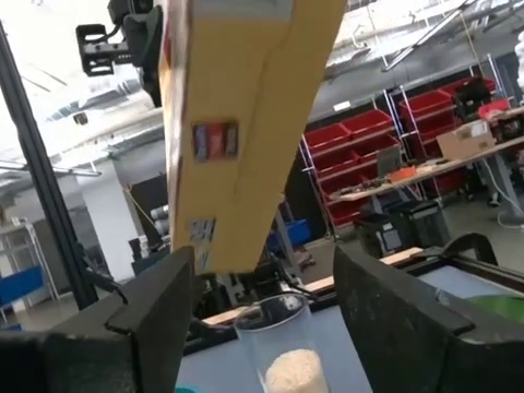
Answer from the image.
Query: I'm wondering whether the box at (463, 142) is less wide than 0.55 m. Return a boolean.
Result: true
